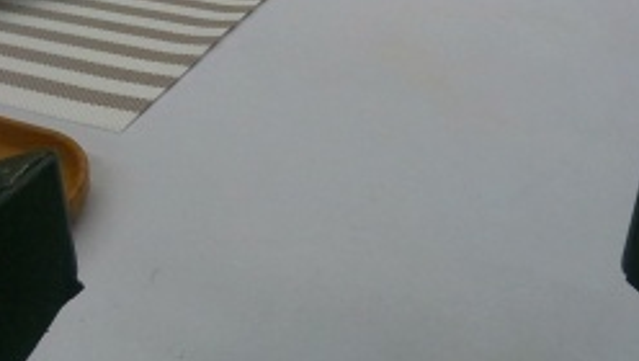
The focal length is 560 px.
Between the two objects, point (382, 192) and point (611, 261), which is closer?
point (611, 261)

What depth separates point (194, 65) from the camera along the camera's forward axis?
0.283 metres

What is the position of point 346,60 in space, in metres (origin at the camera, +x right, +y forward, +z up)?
(0.014, 0.291, 0.062)

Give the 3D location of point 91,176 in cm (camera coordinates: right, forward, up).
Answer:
(-8.8, 21.5, 0.2)

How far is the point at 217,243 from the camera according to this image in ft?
0.619

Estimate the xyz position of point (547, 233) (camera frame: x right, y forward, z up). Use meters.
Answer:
(0.078, 0.194, -0.018)

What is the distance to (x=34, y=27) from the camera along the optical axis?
315 millimetres

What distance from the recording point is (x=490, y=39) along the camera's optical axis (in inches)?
12.34

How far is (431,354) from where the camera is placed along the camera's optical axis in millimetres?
156

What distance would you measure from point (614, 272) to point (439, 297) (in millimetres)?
59

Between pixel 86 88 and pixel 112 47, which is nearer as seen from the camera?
pixel 86 88

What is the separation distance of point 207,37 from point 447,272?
0.196 meters

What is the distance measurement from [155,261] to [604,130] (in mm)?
194

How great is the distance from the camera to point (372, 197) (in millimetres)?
208

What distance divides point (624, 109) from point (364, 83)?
12.0cm

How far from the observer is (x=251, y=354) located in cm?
15.5

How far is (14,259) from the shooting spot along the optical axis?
65 millimetres

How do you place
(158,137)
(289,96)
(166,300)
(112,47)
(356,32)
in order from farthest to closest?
(356,32) → (112,47) → (289,96) → (158,137) → (166,300)

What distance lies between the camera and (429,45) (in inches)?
12.08

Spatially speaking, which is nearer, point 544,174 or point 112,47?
point 544,174

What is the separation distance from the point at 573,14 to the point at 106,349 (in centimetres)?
32.1

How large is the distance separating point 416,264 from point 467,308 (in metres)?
0.022

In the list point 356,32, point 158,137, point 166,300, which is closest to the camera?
point 166,300
